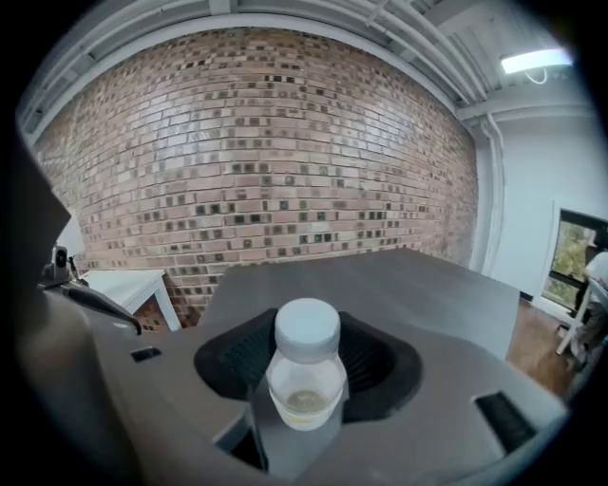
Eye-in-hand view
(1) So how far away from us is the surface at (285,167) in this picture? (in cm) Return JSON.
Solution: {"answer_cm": 65.0}
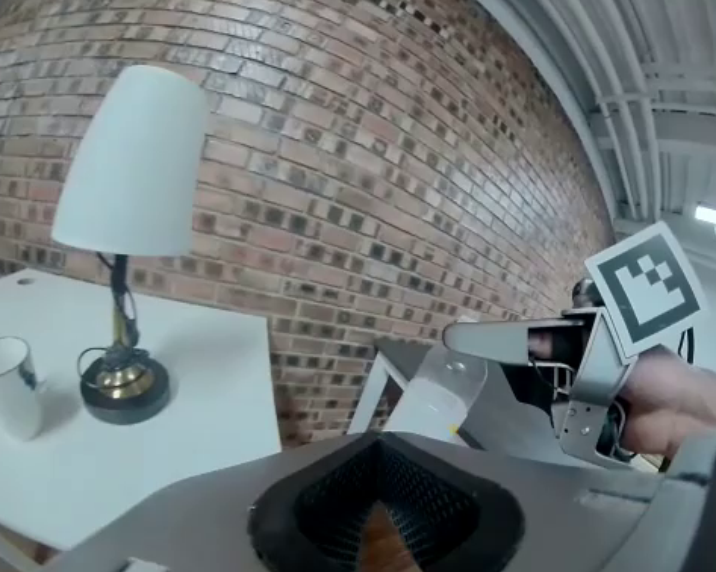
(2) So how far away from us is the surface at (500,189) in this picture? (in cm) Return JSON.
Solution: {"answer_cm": 87.1}
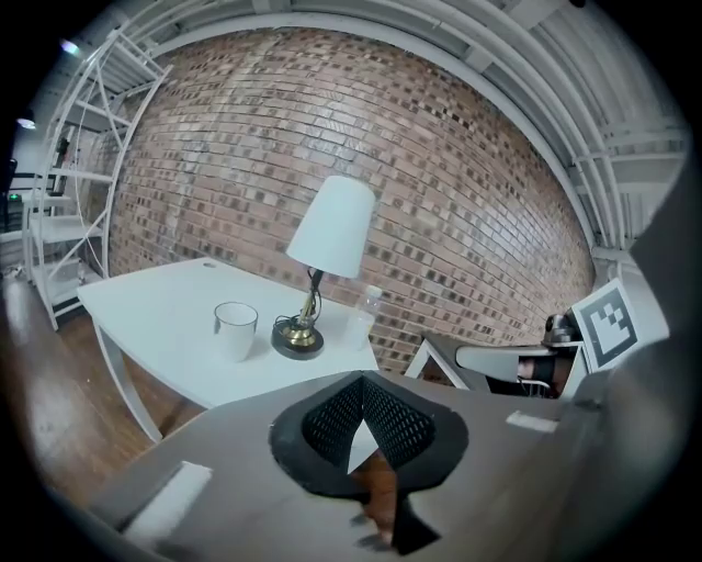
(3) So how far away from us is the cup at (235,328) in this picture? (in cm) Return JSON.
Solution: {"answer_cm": 22.4}
